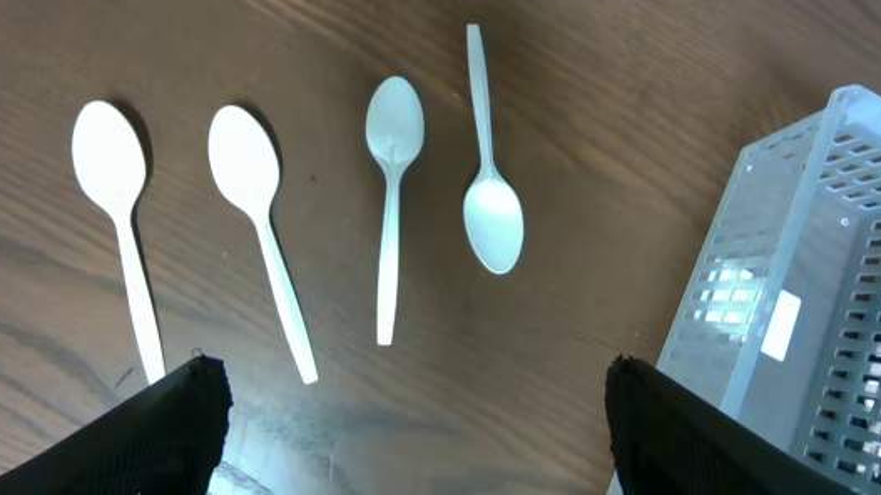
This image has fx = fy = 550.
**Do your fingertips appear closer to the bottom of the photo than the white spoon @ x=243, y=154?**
Yes.

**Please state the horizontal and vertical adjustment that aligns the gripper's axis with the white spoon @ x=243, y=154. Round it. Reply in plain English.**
Go 10cm to the left and 5cm down.

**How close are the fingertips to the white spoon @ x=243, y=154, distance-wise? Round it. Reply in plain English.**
26cm away.

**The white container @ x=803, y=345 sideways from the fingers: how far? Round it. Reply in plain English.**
From here, 26cm to the right.

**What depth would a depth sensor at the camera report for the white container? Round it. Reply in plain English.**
Estimated at 36cm.

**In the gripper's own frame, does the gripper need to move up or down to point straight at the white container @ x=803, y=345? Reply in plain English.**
Move down.

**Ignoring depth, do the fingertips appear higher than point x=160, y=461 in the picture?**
Yes.

